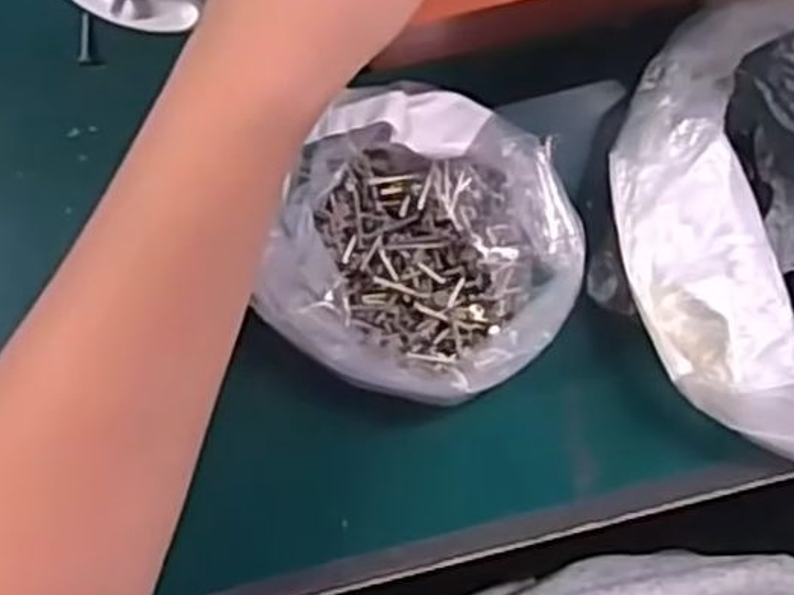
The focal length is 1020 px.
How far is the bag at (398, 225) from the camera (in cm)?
34.0
